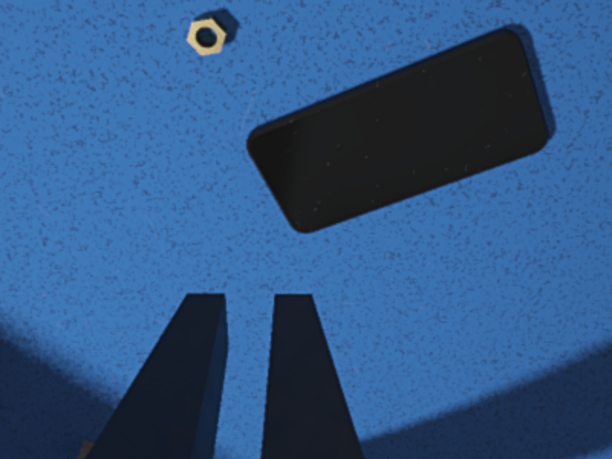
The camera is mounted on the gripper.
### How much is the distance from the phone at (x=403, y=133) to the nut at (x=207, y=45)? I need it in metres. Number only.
0.106

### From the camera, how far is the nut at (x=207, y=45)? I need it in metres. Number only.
0.309

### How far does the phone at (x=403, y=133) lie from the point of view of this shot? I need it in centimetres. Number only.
32.9

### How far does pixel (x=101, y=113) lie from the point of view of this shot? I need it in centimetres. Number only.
33.6

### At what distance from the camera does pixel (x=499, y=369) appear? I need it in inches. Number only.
17.3

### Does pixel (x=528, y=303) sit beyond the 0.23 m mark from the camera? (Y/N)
Y

